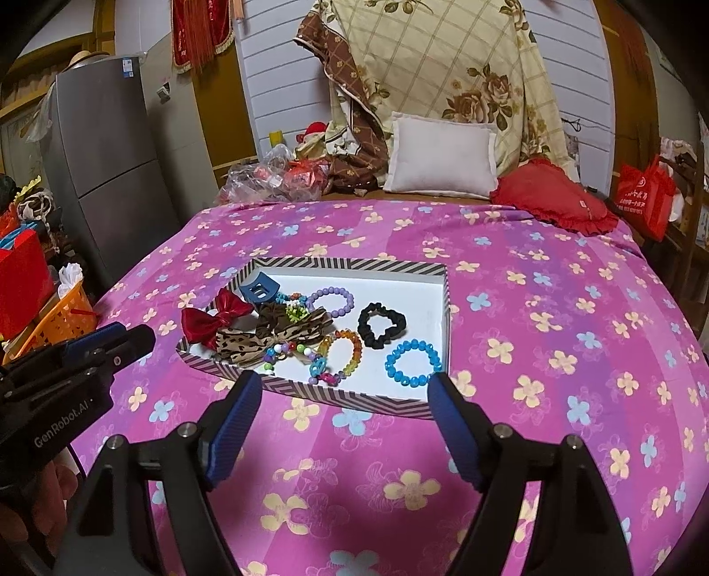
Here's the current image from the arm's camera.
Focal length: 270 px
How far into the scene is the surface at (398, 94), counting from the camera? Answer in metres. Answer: 0.816 m
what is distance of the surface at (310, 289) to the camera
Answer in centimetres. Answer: 42.7 cm
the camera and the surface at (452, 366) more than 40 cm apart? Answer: No
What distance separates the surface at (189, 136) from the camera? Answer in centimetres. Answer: 125.2 cm
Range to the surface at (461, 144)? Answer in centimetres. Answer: 79.5 cm
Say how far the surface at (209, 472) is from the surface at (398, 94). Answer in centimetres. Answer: 117.9 cm
